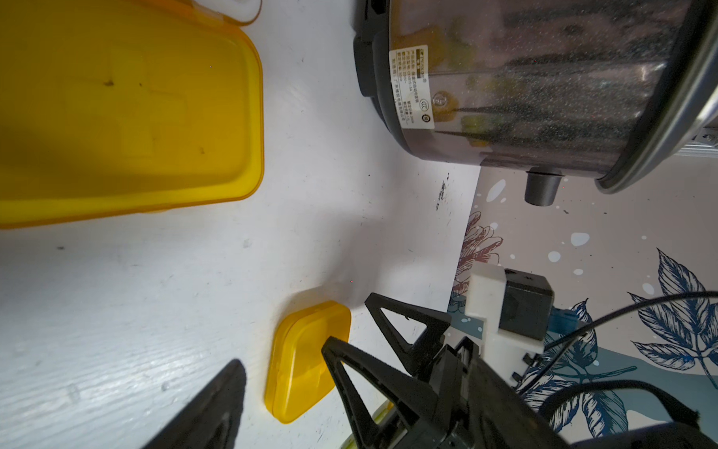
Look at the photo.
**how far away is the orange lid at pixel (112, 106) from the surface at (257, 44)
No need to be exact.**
It's about 3 inches.

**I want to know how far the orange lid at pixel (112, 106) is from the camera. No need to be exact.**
Maybe 4 inches.

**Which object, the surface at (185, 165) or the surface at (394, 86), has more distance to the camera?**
That's the surface at (394, 86).

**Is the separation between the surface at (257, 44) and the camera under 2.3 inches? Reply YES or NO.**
NO

